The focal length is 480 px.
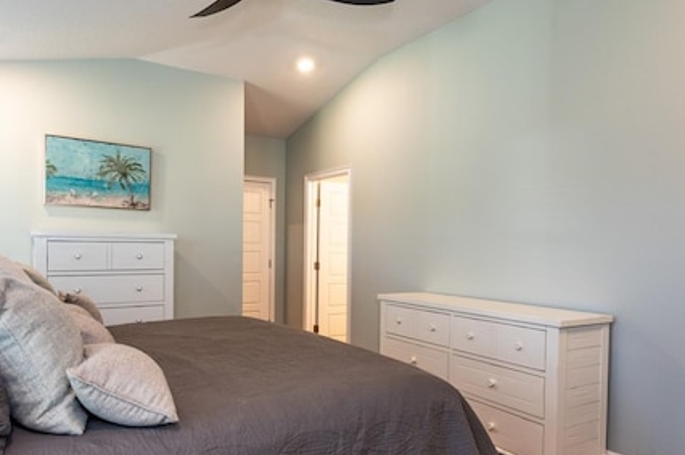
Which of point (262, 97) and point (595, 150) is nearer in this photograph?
point (595, 150)

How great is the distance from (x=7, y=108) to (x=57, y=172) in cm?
53

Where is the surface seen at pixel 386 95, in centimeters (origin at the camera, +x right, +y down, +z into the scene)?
(38, -114, 428)

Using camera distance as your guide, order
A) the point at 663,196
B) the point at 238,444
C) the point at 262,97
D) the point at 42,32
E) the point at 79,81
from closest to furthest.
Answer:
the point at 238,444
the point at 663,196
the point at 42,32
the point at 79,81
the point at 262,97

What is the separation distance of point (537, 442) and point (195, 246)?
117 inches

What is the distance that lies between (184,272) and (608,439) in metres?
3.25

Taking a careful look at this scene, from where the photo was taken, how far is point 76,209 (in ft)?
11.9

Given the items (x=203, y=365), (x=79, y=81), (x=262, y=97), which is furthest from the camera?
(x=262, y=97)

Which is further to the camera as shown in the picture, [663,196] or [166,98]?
[166,98]

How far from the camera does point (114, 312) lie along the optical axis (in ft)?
11.1

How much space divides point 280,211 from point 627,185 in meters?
3.95

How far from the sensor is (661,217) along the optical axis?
2.46 m

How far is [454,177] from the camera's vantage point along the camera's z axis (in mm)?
3620

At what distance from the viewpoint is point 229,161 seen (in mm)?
4293

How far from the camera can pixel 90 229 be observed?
144 inches

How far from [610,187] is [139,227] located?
3.34m

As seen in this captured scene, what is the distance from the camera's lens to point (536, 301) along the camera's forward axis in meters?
2.97

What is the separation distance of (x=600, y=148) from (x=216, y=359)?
2.32 m

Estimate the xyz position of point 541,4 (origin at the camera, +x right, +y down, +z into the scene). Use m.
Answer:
(1.20, -1.35, 3.06)

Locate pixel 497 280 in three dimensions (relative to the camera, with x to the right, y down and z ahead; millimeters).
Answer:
(1032, 362, 3240)

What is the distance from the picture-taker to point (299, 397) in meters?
1.30

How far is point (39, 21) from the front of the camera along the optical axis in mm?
2911
